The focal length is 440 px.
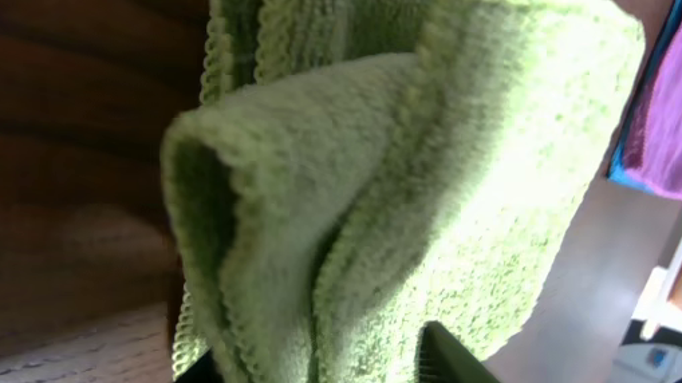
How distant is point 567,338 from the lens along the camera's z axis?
44.4cm

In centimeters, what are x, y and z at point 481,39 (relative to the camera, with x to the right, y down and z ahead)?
(2.8, -3.0, 8.5)

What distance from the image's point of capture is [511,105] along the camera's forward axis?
100 mm

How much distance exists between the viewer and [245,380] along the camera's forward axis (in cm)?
7.4

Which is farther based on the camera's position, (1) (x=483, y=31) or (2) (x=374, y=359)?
(2) (x=374, y=359)

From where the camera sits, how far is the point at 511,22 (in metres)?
0.09

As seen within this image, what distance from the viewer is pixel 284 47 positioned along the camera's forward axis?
0.08 meters

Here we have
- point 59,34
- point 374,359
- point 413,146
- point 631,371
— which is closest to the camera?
point 59,34

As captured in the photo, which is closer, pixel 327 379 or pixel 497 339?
pixel 327 379

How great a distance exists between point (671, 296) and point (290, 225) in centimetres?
128.9

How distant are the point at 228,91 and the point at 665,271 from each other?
1.21 metres

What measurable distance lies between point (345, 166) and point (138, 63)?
1.59 inches

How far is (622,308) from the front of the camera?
656 mm

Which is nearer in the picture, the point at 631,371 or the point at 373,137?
the point at 373,137

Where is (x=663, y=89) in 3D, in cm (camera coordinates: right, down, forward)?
(22.9, -7.3, 30.8)

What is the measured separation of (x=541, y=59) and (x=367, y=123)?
0.170ft

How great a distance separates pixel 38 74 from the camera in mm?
66

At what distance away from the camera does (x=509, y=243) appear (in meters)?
0.14

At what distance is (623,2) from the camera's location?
0.23 m

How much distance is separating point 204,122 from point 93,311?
0.05 m

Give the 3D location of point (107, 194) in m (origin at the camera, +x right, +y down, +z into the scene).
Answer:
(-0.043, 0.001, 0.080)

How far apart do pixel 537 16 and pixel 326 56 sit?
0.05 metres

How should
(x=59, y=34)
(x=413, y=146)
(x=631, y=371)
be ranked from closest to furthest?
(x=59, y=34), (x=413, y=146), (x=631, y=371)
